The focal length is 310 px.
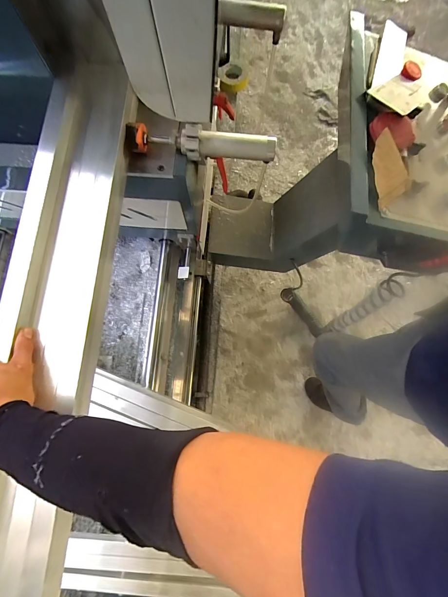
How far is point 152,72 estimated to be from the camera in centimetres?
32.1

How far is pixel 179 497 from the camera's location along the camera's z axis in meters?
0.17

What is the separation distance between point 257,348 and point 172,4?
118.2 centimetres

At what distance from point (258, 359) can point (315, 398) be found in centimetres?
27.5

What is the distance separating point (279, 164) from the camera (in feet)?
5.11

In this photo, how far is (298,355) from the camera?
134.1 centimetres

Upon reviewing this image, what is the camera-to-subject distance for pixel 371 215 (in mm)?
491

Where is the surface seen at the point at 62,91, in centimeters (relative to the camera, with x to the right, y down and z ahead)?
(-23.4, -30.0, 44.3)

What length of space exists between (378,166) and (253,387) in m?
0.99

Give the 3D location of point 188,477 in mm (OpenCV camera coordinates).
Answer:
(-19, 98, 167)

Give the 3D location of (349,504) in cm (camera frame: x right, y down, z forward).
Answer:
(5.3, 8.6, 12.8)

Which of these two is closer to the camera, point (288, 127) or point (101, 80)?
point (101, 80)

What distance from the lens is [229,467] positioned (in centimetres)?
16.3

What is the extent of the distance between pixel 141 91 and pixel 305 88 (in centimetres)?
176.4

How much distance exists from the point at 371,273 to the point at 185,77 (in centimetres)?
131.1

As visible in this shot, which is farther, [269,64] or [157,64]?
[269,64]

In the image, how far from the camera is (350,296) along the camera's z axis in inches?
55.06

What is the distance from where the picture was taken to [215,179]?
0.99m

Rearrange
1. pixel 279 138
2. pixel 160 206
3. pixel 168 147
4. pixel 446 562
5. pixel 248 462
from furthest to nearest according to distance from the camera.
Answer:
pixel 279 138 → pixel 160 206 → pixel 168 147 → pixel 248 462 → pixel 446 562

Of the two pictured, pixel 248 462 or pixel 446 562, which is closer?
pixel 446 562

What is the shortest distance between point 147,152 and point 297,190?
20.57 inches

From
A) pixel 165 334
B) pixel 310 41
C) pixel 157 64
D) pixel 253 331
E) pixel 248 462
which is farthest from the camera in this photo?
pixel 310 41

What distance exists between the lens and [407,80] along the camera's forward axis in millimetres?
576
